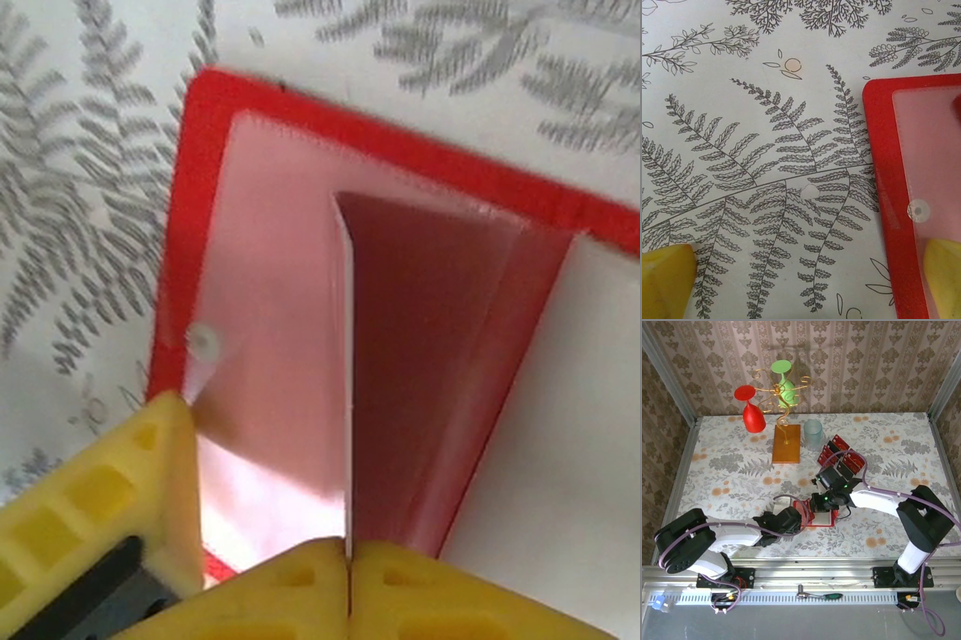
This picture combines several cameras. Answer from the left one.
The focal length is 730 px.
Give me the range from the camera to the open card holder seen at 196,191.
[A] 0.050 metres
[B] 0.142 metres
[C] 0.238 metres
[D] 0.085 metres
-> [B]
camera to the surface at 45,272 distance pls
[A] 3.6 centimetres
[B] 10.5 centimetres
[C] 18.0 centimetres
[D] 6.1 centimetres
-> [C]
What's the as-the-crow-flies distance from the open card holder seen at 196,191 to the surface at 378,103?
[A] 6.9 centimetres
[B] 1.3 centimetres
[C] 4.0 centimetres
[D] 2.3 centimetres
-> [C]
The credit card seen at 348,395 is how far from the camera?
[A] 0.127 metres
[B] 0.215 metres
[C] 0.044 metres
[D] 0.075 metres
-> [A]
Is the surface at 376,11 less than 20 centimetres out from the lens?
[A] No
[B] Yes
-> [B]
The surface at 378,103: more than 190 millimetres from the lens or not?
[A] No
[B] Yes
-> [A]
